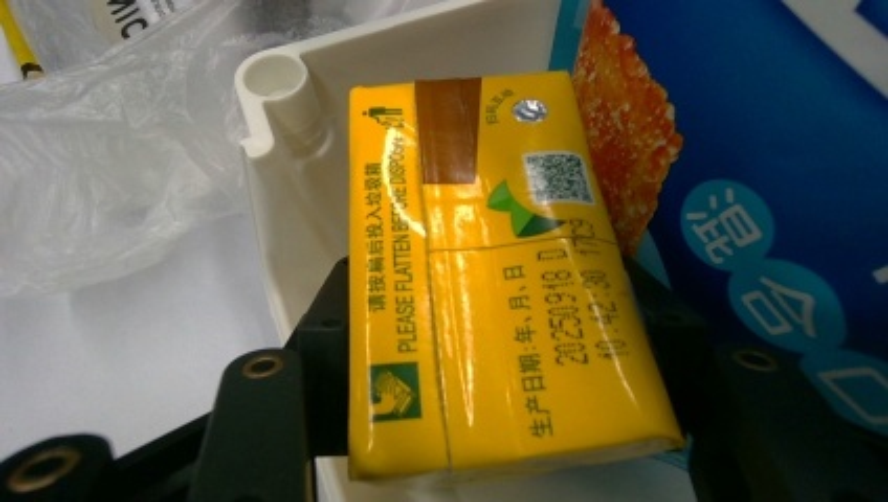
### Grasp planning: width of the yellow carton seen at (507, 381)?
4.4 cm

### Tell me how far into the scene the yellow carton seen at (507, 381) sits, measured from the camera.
6.7 cm

